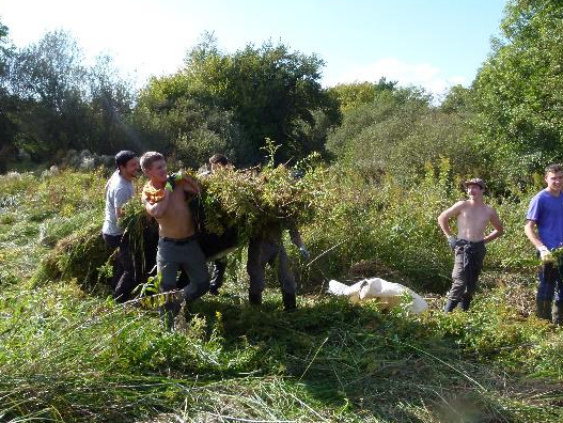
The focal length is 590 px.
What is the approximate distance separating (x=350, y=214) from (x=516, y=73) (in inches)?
575

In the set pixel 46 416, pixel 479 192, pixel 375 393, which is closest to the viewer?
pixel 46 416

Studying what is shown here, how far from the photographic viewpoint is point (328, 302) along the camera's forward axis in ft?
18.8

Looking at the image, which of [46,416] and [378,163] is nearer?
[46,416]

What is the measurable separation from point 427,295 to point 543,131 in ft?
42.1

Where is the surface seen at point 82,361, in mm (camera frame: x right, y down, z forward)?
(-1223, 923, 3618)

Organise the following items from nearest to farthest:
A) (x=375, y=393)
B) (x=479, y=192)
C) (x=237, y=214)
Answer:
(x=375, y=393) < (x=237, y=214) < (x=479, y=192)

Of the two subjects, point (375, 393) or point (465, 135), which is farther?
point (465, 135)

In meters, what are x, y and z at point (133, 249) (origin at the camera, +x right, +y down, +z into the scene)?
(-1.47, 0.37, 5.79)

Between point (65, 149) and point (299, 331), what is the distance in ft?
57.0

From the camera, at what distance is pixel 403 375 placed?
4.28 meters

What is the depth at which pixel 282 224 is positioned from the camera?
5163 mm

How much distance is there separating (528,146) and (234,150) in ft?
32.9

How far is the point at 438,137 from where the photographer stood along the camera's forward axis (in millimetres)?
20545

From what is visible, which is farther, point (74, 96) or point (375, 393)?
point (74, 96)

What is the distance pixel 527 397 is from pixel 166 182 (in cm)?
321

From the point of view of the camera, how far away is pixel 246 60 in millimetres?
25808

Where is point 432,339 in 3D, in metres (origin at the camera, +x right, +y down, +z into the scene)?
(1.23, 1.04, 4.89)

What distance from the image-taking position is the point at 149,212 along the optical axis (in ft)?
16.3

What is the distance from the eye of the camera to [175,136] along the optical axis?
21420mm

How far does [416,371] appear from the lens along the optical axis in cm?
435

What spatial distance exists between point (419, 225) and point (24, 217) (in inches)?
289

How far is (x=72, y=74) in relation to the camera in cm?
2124
